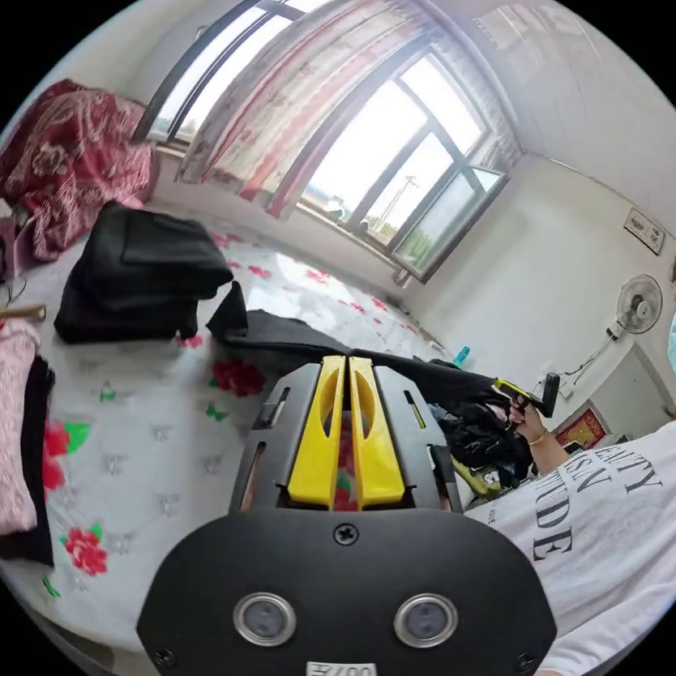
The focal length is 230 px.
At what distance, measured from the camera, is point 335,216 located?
2190 mm

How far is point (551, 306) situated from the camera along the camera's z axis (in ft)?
5.01

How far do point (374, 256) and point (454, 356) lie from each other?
4.495ft

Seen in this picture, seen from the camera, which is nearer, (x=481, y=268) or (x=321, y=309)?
(x=321, y=309)

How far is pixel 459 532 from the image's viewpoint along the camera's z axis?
4.0 cm

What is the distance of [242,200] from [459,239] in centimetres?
208.3

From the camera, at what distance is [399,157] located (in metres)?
1.95

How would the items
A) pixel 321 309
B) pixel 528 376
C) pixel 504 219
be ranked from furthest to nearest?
pixel 504 219, pixel 528 376, pixel 321 309

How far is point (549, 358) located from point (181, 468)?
8.155 ft

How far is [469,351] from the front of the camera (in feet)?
6.88

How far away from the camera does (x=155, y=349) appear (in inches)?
19.42

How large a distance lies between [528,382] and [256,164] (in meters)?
2.89

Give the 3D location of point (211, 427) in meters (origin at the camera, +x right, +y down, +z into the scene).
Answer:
(-0.285, 0.193, 0.439)

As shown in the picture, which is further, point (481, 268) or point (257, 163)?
point (481, 268)

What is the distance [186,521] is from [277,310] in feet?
2.96

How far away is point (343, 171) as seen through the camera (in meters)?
1.90

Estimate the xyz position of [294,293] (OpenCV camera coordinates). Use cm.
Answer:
(-25.1, -25.7, 129.4)

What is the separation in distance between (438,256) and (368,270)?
2.527 feet

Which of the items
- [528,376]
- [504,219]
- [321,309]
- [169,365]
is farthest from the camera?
[504,219]

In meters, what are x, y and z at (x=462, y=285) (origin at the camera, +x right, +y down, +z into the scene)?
(1.383, -0.611, 2.286)

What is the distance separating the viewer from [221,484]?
1.155 feet

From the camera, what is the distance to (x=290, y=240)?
6.250 ft

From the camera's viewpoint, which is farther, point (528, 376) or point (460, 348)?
point (460, 348)
